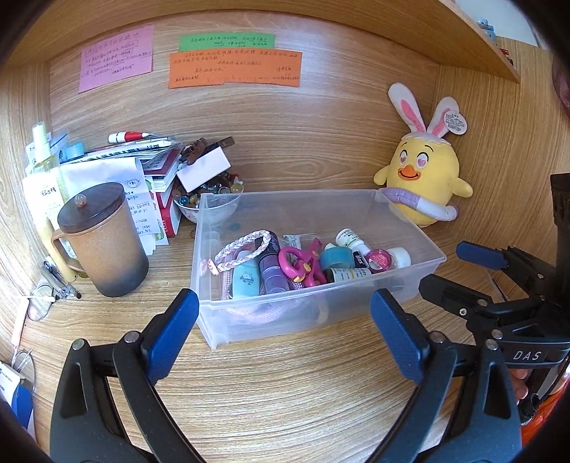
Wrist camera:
Q1. Camera-to-pixel column 386, row 173 range? Tell me briefly.
A1. The depth is 411 mm.

Q2. Camera-to-pixel column 290, row 305 range? Tell me briefly.
A2. The depth is 159 mm.

Q3. Camera-to-pixel column 338, row 239 range? Tell me briefly.
A3. The depth is 294 mm.

